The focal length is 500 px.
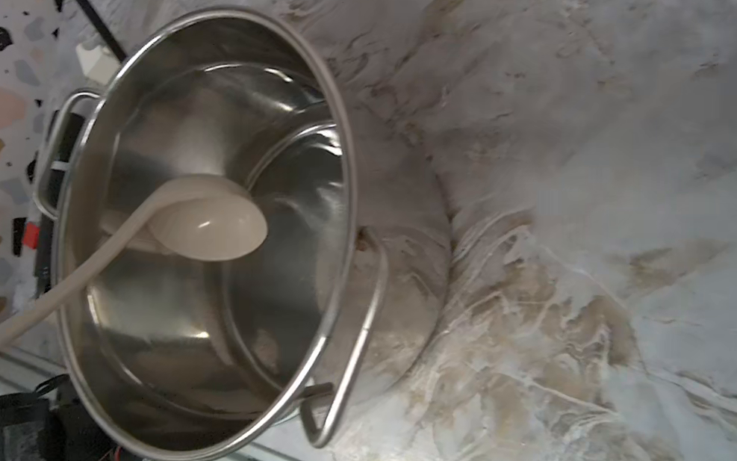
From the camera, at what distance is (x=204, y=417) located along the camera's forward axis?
1.065 ft

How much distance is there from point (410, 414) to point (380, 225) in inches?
7.53

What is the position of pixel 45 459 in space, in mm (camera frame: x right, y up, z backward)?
(-316, -209, -474)

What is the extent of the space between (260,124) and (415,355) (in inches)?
9.28

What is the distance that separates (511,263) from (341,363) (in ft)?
0.599

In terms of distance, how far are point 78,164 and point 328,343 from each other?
25.4 centimetres

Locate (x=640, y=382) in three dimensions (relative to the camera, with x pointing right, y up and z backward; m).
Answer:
(0.174, -0.092, -0.321)

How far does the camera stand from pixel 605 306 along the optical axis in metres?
0.338

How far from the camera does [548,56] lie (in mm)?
381

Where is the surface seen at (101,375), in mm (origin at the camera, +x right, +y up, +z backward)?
(-180, -91, -329)

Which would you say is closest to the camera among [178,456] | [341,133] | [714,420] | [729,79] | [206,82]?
[341,133]

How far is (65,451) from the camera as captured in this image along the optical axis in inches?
19.57

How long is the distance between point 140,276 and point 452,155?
268mm

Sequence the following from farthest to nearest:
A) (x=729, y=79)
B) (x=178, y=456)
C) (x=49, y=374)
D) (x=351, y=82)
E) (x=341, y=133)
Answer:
(x=49, y=374)
(x=351, y=82)
(x=729, y=79)
(x=178, y=456)
(x=341, y=133)

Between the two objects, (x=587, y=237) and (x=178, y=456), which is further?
(x=587, y=237)

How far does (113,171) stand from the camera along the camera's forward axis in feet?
1.284

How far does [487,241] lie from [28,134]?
0.732 metres

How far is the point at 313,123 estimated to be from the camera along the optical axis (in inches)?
18.48

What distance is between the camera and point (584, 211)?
353 millimetres

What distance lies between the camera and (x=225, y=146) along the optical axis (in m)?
0.452

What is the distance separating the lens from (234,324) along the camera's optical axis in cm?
45.5

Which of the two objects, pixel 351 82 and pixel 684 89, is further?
pixel 351 82

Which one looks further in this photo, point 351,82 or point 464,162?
point 351,82
